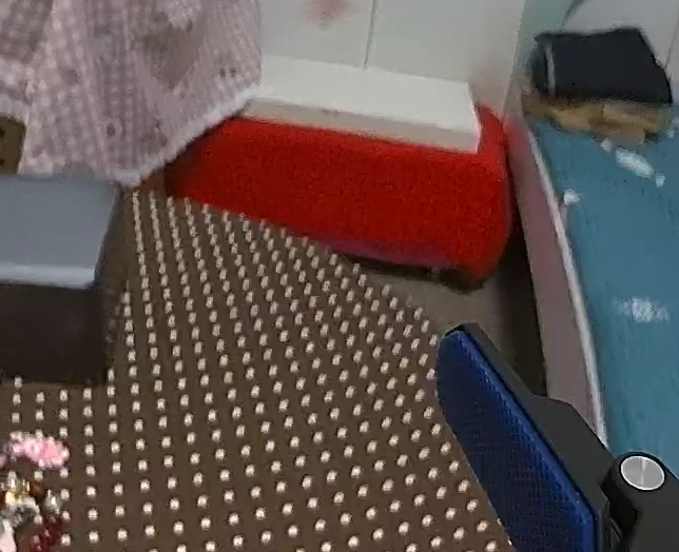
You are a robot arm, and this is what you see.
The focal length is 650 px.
If I'm looking through this camera, how far away is the red stool at 343,179? Tell me briefly.
Answer:
Looks like 139.9 centimeters.
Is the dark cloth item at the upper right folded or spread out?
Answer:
It appears folded.
From the camera's viewpoint, is the spot at pixel 574,232 closer in than the spot at pixel 413,549?
Answer:
no
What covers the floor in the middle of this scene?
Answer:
The floor is covered by a dark brown rug or carpet with a pattern of pale dots.
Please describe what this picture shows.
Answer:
The picture shows part of a room with a long red piece of furniture bearing a flat white object, a grey-topped dark box, a pink checked cloth, a teal surface on the right, and a blue-padded gripper in the foreground.
